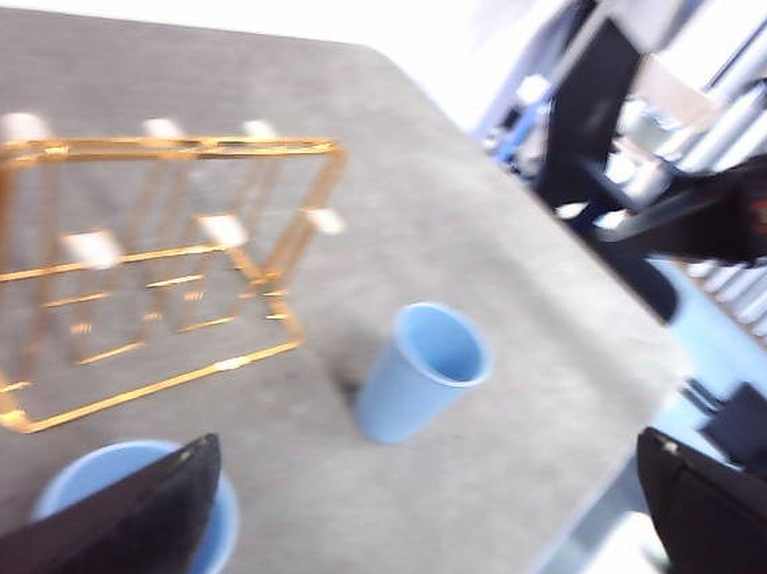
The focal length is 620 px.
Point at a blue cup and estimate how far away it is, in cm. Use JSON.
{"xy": [417, 369], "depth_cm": 43.4}
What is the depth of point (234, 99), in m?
0.759
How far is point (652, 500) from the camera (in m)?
0.125
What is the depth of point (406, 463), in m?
0.526
